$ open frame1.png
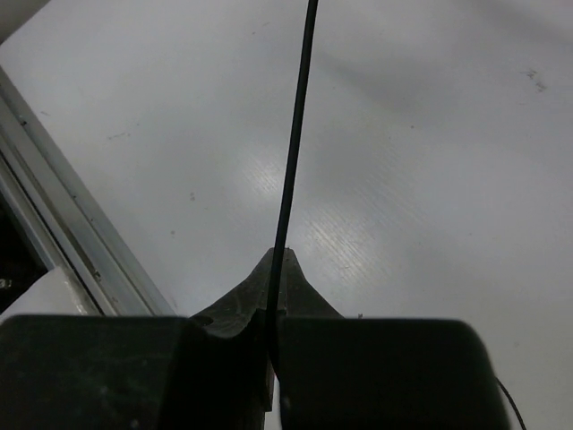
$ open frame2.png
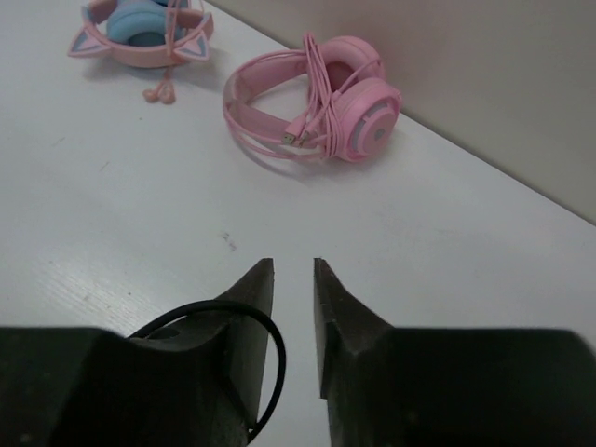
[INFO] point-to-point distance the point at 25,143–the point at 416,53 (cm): 48.6
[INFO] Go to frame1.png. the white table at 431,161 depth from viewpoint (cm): 31.2
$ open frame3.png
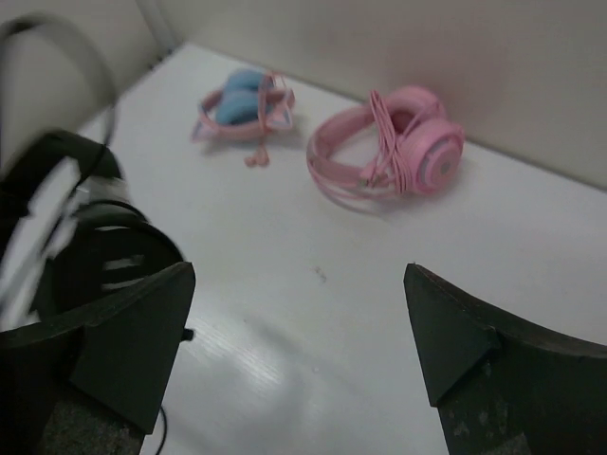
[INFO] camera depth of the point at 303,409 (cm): 41.7
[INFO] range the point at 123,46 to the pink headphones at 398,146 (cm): 62.9
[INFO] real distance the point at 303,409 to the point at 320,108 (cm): 48.1
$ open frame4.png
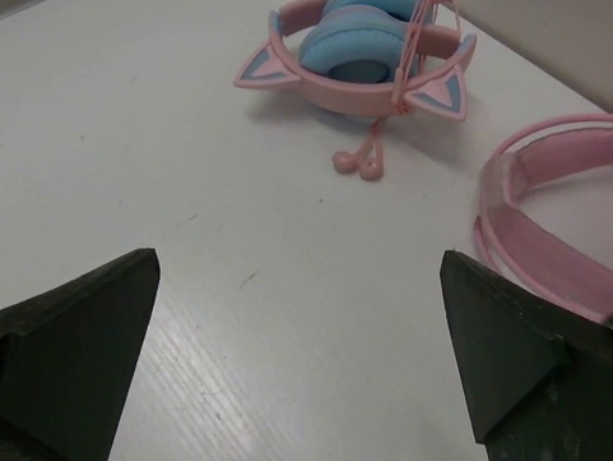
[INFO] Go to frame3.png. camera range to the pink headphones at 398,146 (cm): 49.0
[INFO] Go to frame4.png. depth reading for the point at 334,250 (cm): 34.5
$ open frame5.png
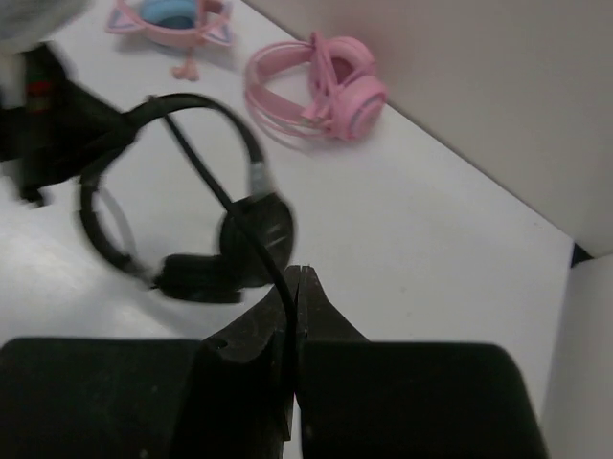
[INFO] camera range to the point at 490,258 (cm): 64.7
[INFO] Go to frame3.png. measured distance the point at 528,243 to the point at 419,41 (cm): 30.8
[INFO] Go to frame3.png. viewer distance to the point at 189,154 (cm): 63.5
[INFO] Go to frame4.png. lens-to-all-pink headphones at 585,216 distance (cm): 35.4
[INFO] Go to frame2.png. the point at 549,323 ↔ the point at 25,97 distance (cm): 70.2
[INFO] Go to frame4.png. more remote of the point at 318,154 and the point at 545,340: point at 318,154
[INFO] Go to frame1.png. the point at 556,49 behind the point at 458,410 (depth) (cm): 28.7
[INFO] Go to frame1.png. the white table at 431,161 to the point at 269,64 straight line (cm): 19.8
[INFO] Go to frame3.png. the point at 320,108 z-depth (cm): 66.0
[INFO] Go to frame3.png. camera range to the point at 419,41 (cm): 50.1
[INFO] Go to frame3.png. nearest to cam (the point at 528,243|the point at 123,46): point at 528,243
